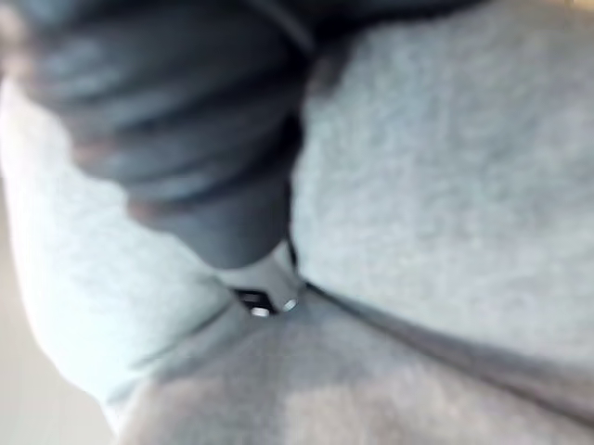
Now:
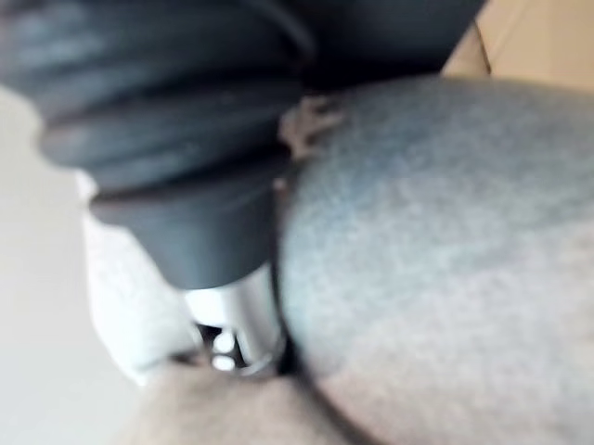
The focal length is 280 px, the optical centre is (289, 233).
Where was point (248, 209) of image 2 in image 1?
on the gripper
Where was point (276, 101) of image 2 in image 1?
on the gripper
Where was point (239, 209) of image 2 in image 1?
on the gripper
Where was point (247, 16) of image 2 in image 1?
on the gripper
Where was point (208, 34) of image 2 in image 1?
on the gripper
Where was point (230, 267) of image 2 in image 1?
on the gripper
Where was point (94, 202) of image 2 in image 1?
on the gripper
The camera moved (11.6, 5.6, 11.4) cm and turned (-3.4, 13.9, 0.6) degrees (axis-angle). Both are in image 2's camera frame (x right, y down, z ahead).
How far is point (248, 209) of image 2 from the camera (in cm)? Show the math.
In image 1: it moves with the camera, so can't triangulate
Estimated depth ≈ 5.2 cm
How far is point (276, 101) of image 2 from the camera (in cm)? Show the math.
In image 1: it moves with the camera, so can't triangulate
Estimated depth ≈ 4.5 cm
